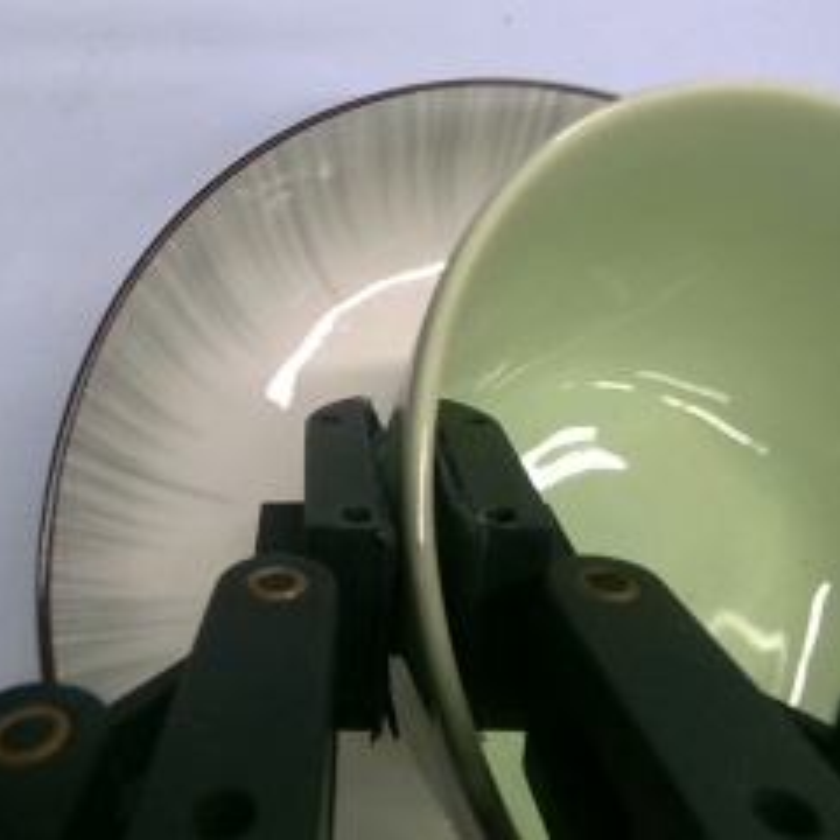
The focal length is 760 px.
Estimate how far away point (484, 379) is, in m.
0.14
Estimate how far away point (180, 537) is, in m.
0.13
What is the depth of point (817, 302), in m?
0.14
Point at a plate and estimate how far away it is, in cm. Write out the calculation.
Position in the image: (190, 460)
Opposite edges: (49, 639), (440, 84)
Span in pixels = sqrt((440 - 49)**2 + (639 - 84)**2) = 679 px
Real span ~ 12.0 cm
Depth = focal length * real span / span in pixels = 760 * 12.0 / 679 = 13.4 cm
